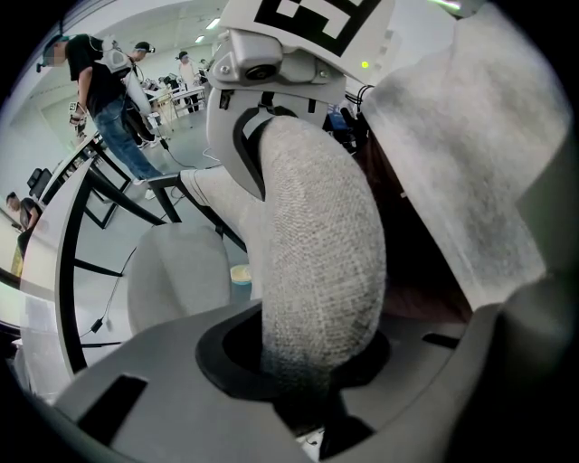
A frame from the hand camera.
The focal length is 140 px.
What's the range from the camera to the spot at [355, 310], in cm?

It's roughly 6.9 cm from the lens.

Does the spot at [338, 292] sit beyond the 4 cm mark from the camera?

yep

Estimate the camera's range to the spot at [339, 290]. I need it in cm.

That's 7.2 cm.

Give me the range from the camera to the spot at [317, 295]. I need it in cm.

The depth is 7.3 cm.

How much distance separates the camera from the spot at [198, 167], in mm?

Close to 1219 mm.

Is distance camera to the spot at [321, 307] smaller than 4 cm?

nope

